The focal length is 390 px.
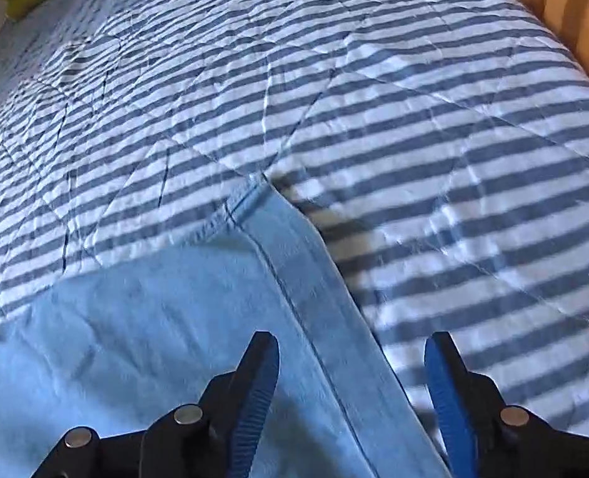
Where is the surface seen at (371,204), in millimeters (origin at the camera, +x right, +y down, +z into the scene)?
(41, -19, 206)

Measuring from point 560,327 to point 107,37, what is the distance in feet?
1.89

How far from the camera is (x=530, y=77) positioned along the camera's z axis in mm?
211

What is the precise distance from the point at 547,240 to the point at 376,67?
6.60 inches

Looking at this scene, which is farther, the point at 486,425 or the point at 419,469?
the point at 419,469

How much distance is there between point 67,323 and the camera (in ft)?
0.73

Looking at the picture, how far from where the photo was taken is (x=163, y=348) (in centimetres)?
20.0

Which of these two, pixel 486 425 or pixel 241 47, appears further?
pixel 241 47

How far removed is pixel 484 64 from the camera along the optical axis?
227 millimetres

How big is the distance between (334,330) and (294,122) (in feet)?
0.46

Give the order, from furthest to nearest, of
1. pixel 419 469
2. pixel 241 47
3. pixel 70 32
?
pixel 70 32
pixel 241 47
pixel 419 469

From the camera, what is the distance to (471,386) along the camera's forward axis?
3.15 inches

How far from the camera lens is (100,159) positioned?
298mm

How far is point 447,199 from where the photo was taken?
7.64 inches

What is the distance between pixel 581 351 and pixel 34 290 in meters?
0.37

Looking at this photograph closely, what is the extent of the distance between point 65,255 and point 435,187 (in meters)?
0.27

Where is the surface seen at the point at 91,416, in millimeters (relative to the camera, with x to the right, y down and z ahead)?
(-121, 100, 183)

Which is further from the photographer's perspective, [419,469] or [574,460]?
[419,469]

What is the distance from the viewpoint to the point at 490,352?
155mm

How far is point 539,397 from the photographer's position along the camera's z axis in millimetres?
139

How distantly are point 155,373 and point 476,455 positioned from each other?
0.585 feet

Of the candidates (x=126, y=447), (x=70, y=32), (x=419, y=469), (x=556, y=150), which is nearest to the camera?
(x=126, y=447)

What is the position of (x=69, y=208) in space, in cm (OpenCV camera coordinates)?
(-19.0, -2.5, 28.4)
